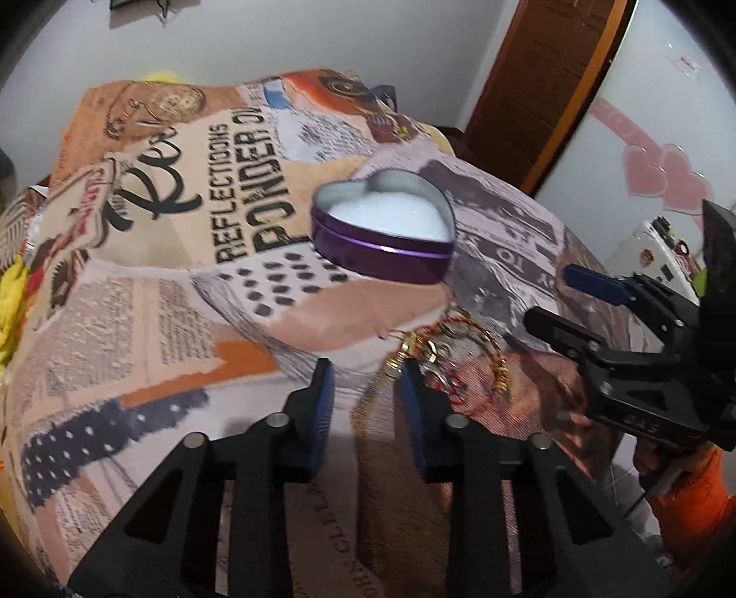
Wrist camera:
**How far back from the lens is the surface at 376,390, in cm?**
Its depth is about 13.3 cm.

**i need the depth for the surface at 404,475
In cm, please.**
10.2 cm from the camera.

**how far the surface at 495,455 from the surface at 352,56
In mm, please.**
roughly 1673 mm

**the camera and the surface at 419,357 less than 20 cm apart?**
Yep.

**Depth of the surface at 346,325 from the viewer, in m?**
Approximately 0.158 m.

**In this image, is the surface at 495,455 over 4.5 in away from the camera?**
Nope.

